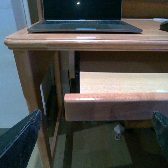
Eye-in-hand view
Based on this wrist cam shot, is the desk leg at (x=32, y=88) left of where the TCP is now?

Yes

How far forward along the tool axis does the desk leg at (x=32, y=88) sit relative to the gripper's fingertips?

23.6cm

